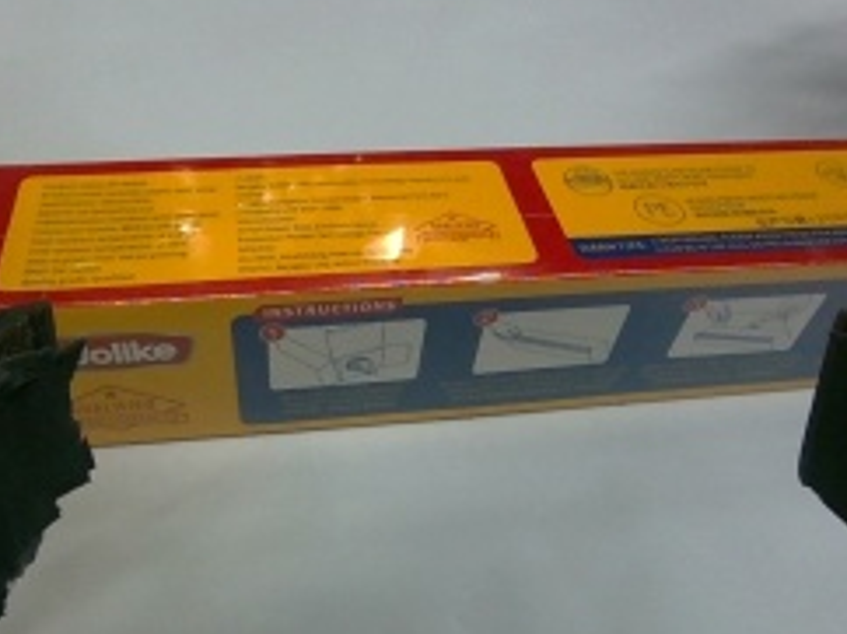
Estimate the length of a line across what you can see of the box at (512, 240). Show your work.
Real size ≈ 7.2 cm
Edge pixels: (509, 147), (519, 409)
Size in the image = √((519 - 509)² + (409 - 147)²) = 262 px
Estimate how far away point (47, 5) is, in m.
0.387
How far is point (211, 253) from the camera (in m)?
0.175
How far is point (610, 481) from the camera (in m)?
0.201
